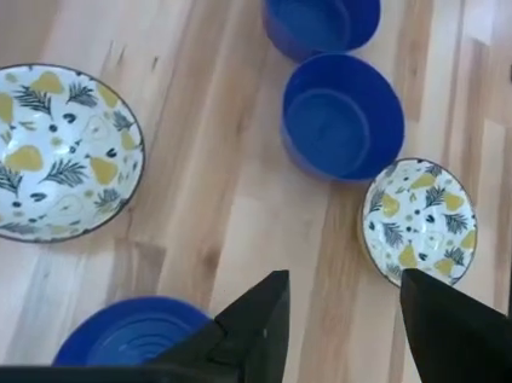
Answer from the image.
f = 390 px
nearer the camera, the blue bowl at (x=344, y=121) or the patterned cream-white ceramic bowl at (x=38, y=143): the patterned cream-white ceramic bowl
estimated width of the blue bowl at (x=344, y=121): 11 cm
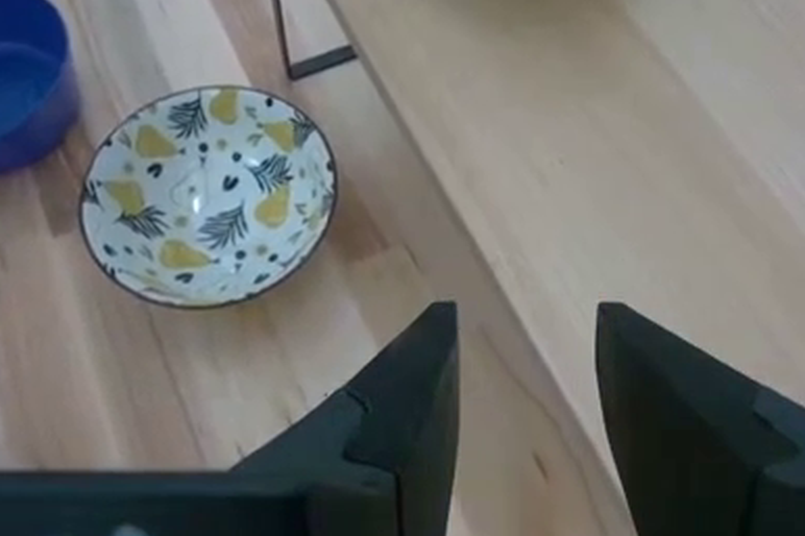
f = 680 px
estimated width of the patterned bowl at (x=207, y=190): 12 cm
